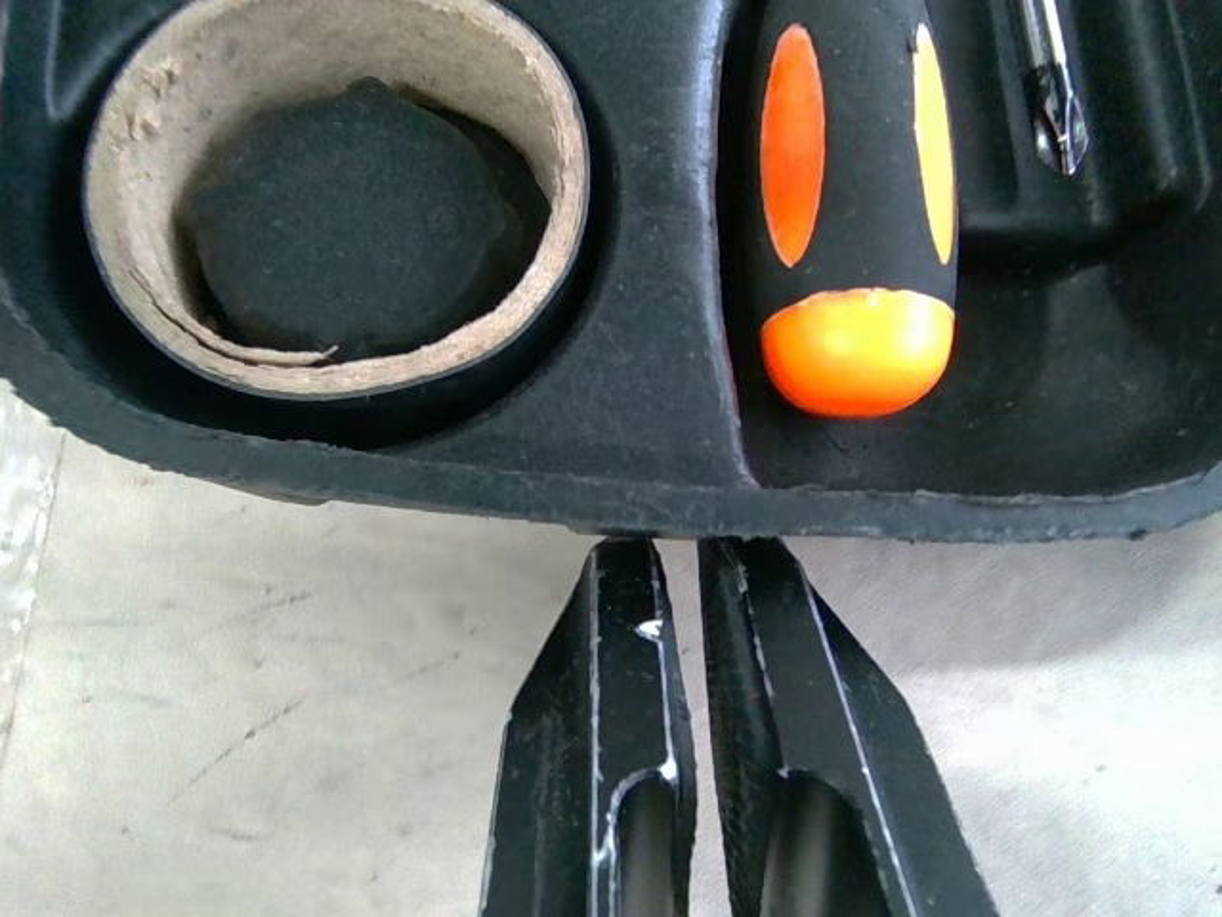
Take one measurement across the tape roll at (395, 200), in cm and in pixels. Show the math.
Actual size ≈ 6.1 cm
Endpoints: (84, 200), (589, 200)
Size in the image = 589 - 84 = 505 px
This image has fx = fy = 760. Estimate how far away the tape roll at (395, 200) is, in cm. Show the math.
Depth = focal length · actual size / size in the image = 760 · 6.1 / 505 = 9.2 cm
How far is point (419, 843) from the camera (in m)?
0.10
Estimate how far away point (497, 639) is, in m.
0.11
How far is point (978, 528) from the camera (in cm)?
8.0
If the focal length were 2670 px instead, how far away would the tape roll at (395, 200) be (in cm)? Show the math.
Depth = focal length · actual size / size in the image = 2670 · 6.1 / 505 = 32.3 cm
